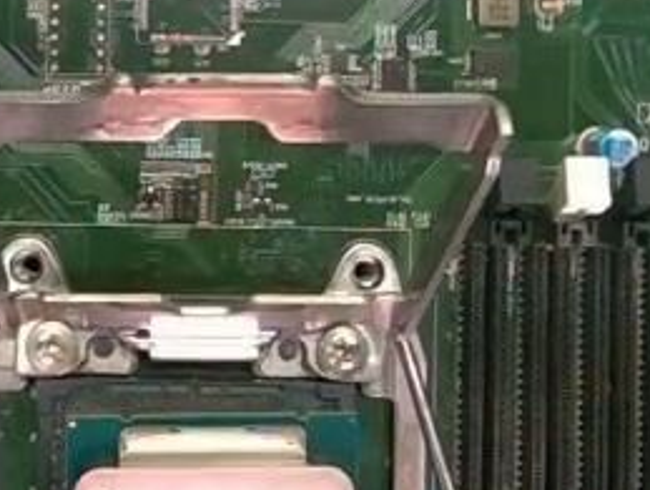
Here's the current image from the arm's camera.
(1) Say how far the spot at (570, 162) is from the spot at (224, 139). Measure in millimetres.
Solution: Approx. 55 mm.
(2) Say how far the metal load plate at (227, 124) is from the open socket at (204, 405). Measure in millimetres.
Solution: Approx. 47 mm.
(3) Say how far the spot at (294, 179) is from the spot at (41, 466). Measure in millimetres.
Solution: Approx. 63 mm.
